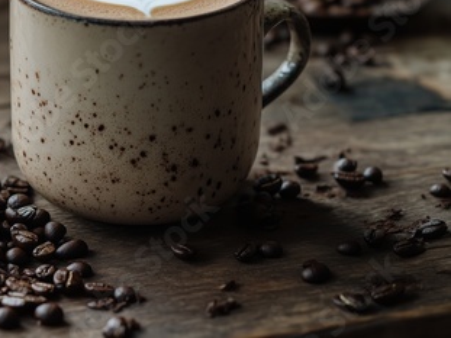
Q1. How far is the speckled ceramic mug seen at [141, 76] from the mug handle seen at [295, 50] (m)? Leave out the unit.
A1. 0.080

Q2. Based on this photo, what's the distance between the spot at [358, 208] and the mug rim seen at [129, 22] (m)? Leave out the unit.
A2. 0.122

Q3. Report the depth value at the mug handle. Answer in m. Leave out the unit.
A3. 0.627

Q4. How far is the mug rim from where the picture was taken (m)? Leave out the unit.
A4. 0.560

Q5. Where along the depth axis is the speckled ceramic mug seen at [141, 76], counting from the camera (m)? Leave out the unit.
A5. 0.570

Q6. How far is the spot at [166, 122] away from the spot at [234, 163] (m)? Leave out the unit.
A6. 0.034

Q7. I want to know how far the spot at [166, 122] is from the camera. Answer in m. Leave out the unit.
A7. 0.578

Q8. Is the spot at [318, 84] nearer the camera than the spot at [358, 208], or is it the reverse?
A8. spot at [358, 208]

